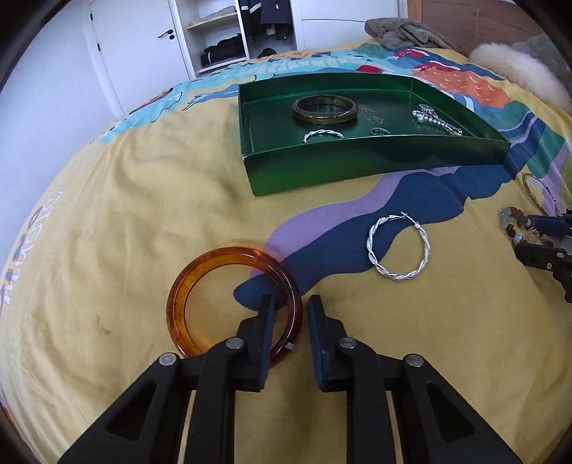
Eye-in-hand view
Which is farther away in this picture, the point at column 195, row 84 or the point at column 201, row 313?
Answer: point at column 195, row 84
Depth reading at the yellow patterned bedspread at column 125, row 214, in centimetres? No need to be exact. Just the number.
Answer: 17
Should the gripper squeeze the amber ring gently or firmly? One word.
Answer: Gently
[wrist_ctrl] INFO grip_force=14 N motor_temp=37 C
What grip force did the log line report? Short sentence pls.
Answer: The reported grip force was 14 N.
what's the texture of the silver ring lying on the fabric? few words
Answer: Twisted, like a rope
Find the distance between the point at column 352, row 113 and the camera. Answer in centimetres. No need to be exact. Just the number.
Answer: 20
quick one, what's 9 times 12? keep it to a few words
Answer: It's 108
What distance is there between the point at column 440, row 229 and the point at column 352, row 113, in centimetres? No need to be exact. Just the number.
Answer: 16
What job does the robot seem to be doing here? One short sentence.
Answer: It seems to be sorting bangles and other jewellery between the bed and a green tray.
